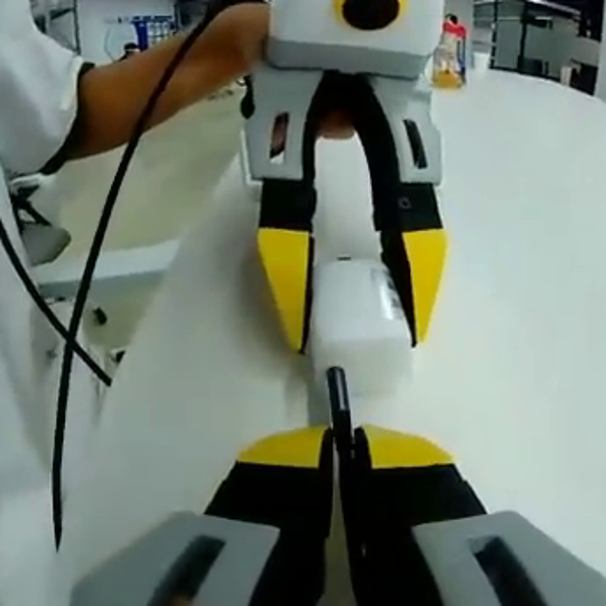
### For a 2 cm opening, is the white adapter narrow enough? Answer yes or no.
No.

### What is the longest dimension of the white adapter in centimetres?
A ruler laid along the white adapter would read about 5.8 cm.

